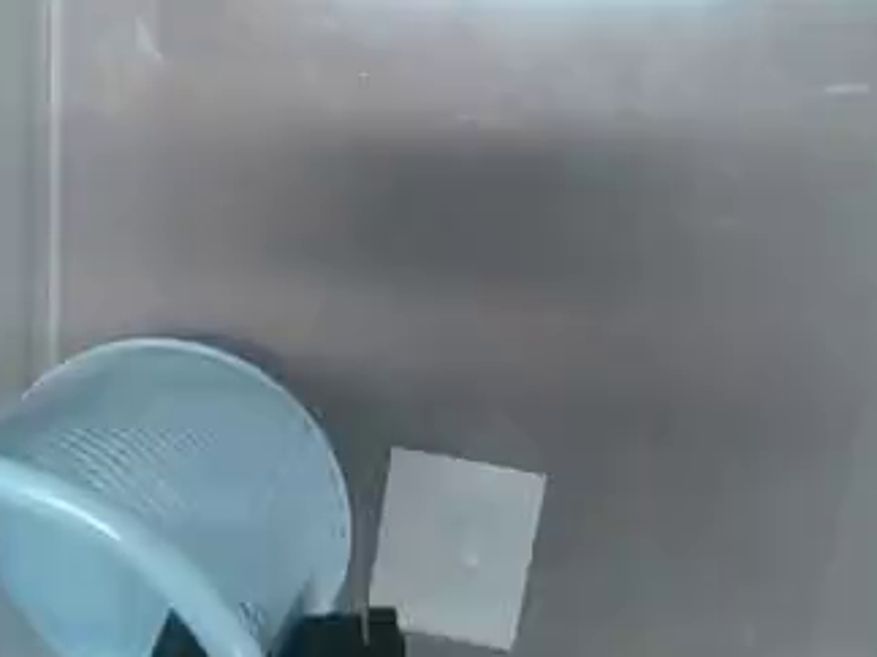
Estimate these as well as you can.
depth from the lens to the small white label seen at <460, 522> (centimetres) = 24.3
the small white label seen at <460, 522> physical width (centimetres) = 3.4
